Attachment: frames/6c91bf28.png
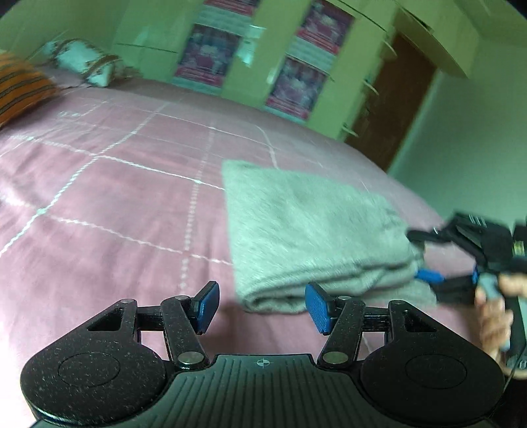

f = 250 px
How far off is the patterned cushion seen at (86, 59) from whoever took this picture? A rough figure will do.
0.5 meters.
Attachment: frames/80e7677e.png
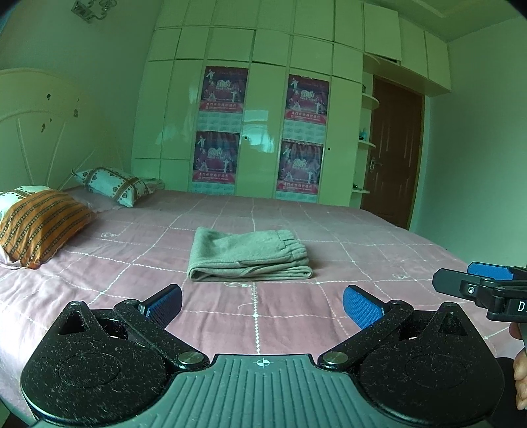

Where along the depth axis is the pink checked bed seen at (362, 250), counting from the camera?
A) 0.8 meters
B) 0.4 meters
A
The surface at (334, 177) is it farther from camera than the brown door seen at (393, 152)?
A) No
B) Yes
A
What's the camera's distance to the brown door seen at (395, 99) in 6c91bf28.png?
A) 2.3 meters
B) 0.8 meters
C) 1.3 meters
A
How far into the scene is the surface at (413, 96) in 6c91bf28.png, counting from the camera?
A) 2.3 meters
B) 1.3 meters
A
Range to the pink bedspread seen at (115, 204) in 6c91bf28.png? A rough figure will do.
0.2 meters.
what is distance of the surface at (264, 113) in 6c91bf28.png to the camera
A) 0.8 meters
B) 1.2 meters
B
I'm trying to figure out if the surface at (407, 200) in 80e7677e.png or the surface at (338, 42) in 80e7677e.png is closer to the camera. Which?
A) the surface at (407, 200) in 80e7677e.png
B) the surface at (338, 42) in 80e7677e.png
B
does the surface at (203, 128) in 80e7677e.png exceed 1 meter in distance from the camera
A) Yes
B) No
A
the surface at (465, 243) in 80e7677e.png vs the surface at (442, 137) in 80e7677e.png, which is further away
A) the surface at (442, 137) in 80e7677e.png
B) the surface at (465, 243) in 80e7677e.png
A
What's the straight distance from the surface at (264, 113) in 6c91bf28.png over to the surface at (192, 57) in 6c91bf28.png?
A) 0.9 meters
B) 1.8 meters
A
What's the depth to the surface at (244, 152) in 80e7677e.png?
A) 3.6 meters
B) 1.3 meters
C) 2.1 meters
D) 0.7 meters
C
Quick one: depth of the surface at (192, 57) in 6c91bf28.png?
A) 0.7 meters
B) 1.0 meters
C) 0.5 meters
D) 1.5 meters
D
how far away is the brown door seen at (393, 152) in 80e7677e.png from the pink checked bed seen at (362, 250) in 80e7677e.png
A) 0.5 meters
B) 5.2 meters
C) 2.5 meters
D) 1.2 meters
C
